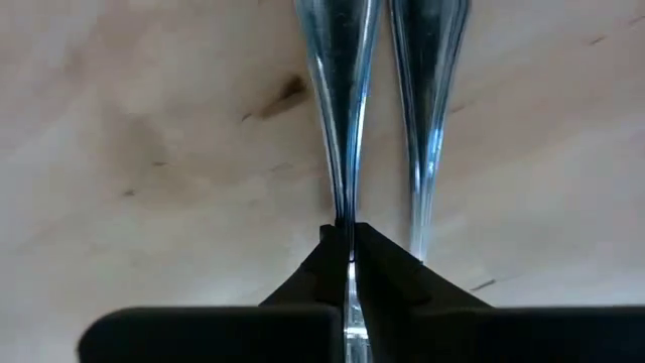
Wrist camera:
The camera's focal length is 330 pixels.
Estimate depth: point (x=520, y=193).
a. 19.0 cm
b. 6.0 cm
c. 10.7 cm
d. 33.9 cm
c
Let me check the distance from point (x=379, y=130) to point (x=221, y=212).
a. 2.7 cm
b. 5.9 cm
b
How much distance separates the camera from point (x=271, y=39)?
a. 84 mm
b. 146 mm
a
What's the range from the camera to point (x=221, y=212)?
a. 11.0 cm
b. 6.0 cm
a
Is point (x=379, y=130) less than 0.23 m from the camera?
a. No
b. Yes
b
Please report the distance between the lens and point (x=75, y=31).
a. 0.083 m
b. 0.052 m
a
